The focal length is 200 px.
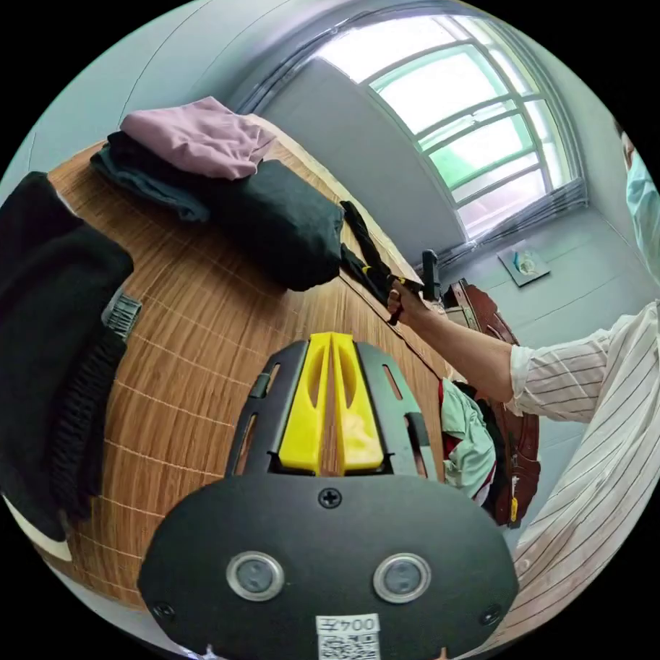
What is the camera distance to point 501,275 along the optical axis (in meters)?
2.064

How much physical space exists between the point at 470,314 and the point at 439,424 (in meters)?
1.607

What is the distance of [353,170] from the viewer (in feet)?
5.784

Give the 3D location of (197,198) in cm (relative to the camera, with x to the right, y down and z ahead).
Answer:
(-25.0, -25.3, 29.4)

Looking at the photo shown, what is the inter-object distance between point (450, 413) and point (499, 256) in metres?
2.549

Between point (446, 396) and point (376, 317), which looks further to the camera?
point (446, 396)

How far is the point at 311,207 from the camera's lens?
426mm

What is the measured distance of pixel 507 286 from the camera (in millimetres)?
1950

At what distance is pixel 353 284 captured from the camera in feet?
2.380

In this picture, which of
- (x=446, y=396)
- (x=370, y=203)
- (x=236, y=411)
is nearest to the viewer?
(x=236, y=411)

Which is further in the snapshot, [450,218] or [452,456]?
[450,218]

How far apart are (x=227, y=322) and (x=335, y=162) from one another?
7.252 feet

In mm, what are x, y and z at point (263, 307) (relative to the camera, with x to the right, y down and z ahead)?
(-134, -46, 398)

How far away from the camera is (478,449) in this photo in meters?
0.777

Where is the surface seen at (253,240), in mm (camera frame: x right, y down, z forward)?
(-152, -179, 369)

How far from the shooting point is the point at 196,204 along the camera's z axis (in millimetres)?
296

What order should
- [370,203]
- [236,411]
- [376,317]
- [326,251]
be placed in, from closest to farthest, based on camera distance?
[236,411], [326,251], [376,317], [370,203]

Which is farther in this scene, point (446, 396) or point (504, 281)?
point (504, 281)

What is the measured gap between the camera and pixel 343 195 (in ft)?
3.866

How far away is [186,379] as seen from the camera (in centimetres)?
24.4

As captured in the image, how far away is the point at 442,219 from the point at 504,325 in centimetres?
148.3

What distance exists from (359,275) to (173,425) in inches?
28.99

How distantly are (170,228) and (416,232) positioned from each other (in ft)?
8.831
